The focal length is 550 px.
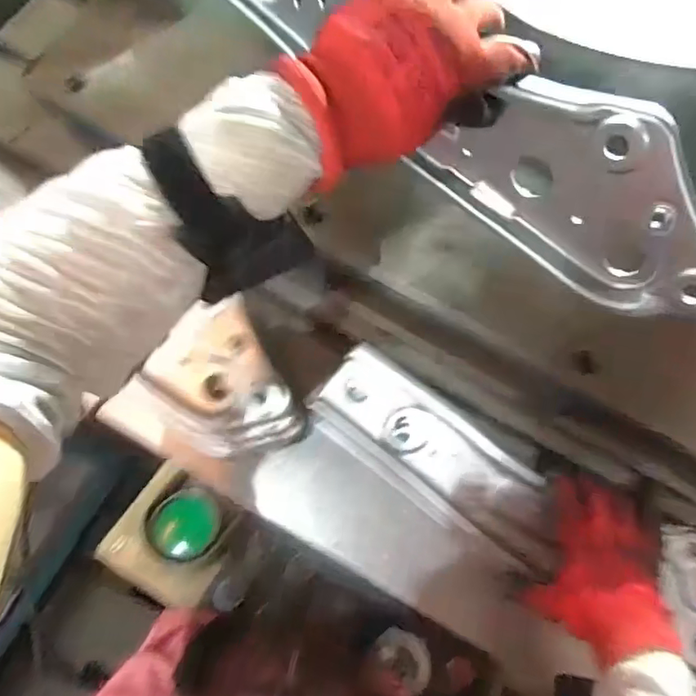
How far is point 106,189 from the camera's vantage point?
0.814 ft

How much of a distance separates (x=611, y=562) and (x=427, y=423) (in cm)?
18.5

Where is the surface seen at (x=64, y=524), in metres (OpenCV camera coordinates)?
(-0.668, 0.420, 1.321)

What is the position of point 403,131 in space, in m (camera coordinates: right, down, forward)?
(0.029, -0.108, 0.273)

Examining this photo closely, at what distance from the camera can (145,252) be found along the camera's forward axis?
258 millimetres

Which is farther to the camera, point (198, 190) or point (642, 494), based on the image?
point (642, 494)

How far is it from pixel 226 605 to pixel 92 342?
43.0 cm

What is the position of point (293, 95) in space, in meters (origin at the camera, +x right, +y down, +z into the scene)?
(-0.024, -0.119, 0.260)

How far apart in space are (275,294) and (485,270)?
20.7 centimetres

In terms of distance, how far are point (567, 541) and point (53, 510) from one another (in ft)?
4.05

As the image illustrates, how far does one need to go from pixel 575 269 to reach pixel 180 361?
1.076ft

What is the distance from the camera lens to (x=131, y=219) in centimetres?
24.8

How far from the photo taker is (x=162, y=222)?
25.8cm

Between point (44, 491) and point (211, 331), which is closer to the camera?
point (211, 331)

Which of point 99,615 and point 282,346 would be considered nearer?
point 282,346

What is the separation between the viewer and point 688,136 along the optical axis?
0.36 metres

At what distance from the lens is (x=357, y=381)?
0.51 m

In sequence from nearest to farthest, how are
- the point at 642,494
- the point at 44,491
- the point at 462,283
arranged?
the point at 642,494, the point at 462,283, the point at 44,491

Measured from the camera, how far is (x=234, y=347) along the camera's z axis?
47.9 cm

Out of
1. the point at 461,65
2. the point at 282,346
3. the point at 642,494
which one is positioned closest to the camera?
the point at 461,65

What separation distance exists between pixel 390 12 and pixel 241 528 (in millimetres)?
525

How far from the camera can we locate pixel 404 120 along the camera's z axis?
26.8 cm

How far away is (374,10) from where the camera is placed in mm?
259
